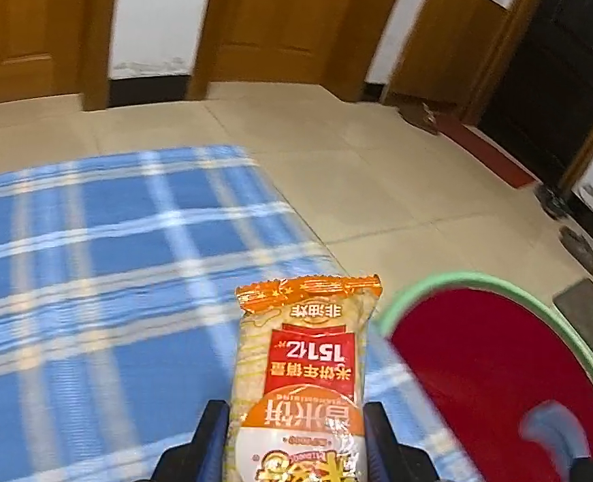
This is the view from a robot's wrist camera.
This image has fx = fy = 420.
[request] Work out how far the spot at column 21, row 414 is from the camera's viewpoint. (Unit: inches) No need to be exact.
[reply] 6
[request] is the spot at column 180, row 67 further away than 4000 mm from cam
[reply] No.
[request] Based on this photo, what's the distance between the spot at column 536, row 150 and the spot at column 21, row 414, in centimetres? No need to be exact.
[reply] 288
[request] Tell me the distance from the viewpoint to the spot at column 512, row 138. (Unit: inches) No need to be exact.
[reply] 100
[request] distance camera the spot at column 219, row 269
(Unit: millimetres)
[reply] 254
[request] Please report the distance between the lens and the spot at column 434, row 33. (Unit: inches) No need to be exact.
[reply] 84
